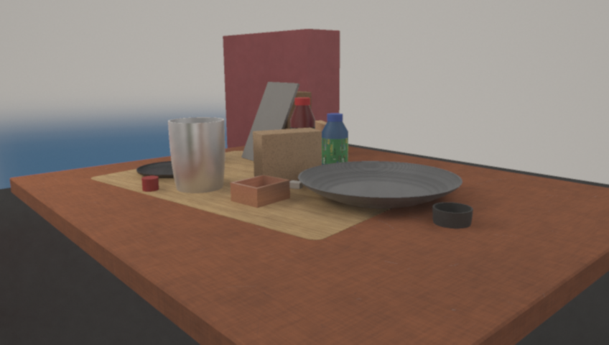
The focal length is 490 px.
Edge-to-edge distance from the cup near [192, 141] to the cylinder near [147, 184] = 1.0 in
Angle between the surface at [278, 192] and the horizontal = 90°
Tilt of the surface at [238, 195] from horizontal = 90°
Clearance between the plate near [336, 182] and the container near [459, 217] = 0.5 in
